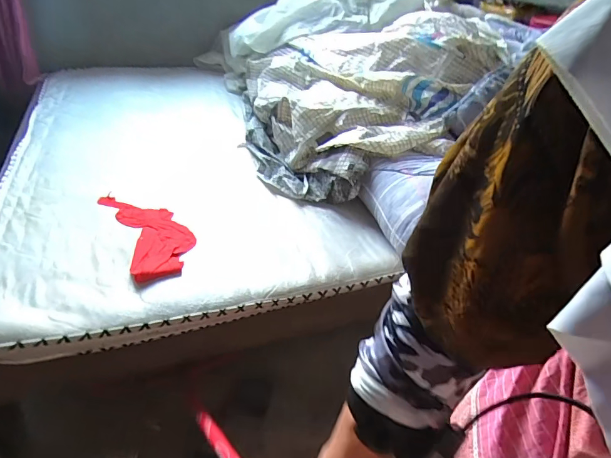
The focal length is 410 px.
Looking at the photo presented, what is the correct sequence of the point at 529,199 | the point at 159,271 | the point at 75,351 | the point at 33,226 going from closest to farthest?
1. the point at 529,199
2. the point at 75,351
3. the point at 159,271
4. the point at 33,226

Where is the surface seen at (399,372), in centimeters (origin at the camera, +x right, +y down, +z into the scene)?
(7.8, 11.9, 33.6)

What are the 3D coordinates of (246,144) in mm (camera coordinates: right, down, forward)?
(-210, -300, 1438)

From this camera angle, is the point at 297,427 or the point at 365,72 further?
the point at 365,72

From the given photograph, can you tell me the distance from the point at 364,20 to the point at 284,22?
0.359 meters

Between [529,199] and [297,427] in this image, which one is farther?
[297,427]

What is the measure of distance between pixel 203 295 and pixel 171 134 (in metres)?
1.159

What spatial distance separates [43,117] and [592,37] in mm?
1796

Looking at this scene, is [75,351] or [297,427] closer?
[75,351]

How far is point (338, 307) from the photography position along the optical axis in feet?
3.283

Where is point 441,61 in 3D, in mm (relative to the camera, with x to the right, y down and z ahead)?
(434, -535, 1293)

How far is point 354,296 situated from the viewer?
3.256ft

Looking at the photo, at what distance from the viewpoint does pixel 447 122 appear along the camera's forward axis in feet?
3.774

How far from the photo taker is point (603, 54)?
0.091 m

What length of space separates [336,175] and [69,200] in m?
0.686

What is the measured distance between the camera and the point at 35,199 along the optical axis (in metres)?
1.018

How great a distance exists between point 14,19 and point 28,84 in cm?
26.5

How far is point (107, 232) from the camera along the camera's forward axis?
0.921 meters

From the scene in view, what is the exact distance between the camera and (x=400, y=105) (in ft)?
4.094

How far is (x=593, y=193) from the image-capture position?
0.537 feet

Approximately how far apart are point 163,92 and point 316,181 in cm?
115.3

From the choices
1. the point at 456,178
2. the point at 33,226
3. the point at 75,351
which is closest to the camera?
the point at 456,178

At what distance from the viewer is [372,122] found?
1199mm
